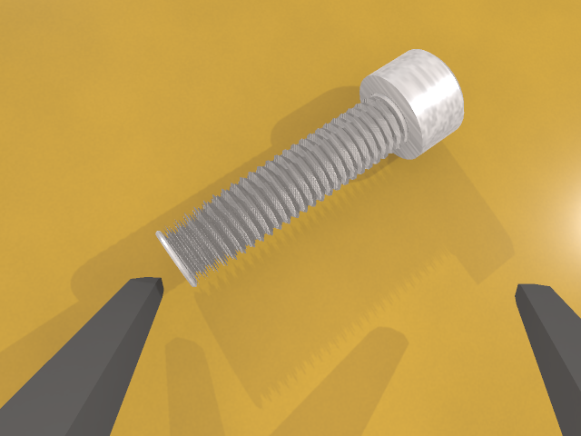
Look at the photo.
distance camera to the bolt at 325,161 = 11.8 centimeters
depth at the spot at pixel 302,310 = 12.7 centimeters
depth to the spot at pixel 323,192 = 11.8 centimeters
true distance the spot at pixel 224,127 to the bolt at 325,161 = 3.5 centimeters
distance between the spot at pixel 302,310 and the spot at pixel 519,136 = 8.3 centimeters
the spot at pixel 180,130 range from camera = 13.6 centimeters
